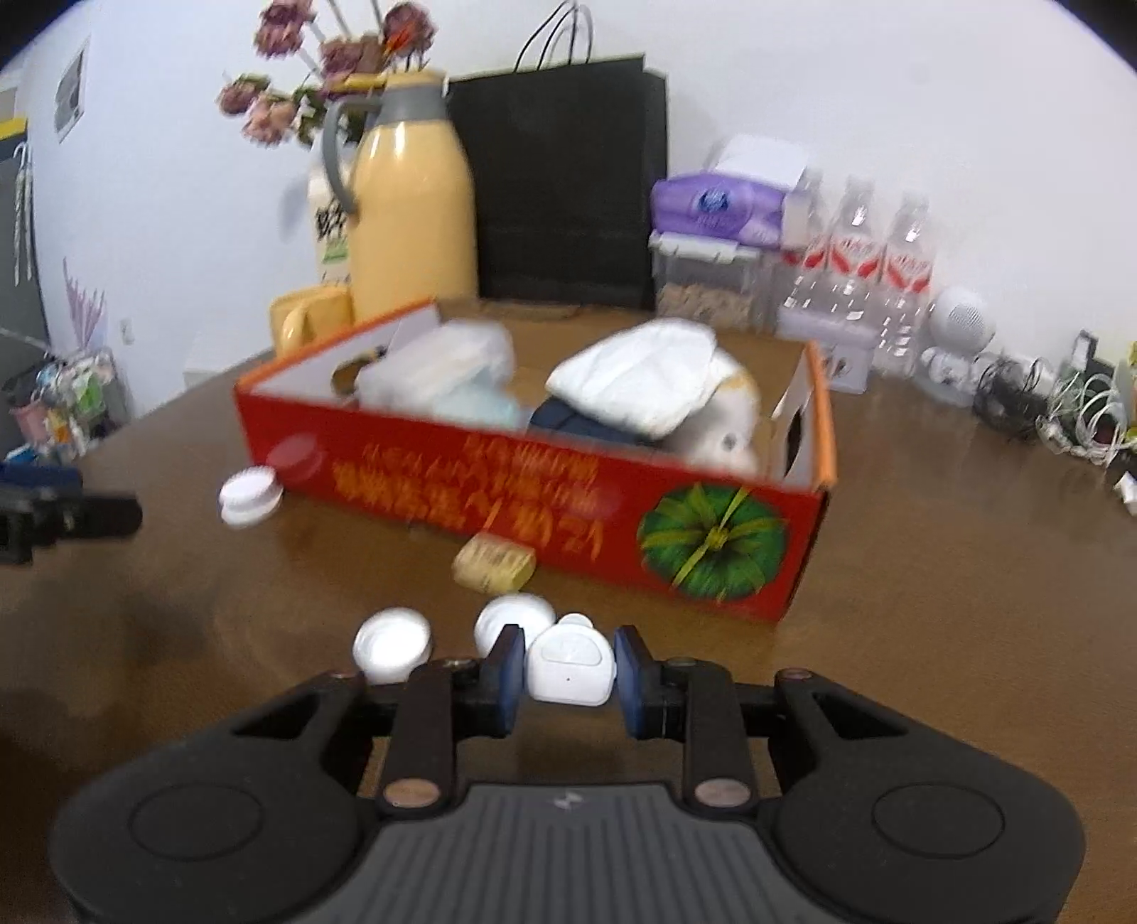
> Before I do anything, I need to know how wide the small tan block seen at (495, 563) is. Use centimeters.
Around 3.5 cm, I'd say.
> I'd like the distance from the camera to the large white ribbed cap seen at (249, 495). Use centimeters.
It's roughly 27.0 cm from the lens.
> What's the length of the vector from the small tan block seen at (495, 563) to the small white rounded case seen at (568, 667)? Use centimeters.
Best guess: 12.0 cm.
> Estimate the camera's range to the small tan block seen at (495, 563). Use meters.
Roughly 0.234 m from the viewpoint.
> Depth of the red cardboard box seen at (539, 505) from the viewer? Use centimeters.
It's 22.5 cm away.
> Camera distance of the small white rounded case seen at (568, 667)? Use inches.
4.7 in, roughly.
